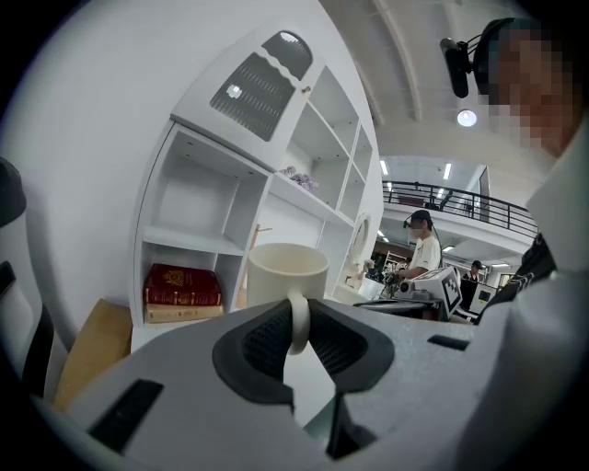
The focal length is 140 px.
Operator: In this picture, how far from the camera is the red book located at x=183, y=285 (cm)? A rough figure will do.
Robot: 33 cm
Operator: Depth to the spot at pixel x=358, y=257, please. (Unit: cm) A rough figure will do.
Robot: 174 cm
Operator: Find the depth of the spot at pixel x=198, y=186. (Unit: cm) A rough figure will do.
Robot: 44 cm
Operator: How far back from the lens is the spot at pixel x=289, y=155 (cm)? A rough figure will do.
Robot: 68 cm
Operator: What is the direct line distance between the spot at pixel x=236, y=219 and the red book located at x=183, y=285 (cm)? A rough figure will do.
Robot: 27 cm
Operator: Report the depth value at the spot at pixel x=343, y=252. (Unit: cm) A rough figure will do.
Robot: 91 cm
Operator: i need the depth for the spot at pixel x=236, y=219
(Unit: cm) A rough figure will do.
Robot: 46 cm
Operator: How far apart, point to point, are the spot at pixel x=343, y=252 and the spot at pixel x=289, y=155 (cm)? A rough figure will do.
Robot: 69 cm
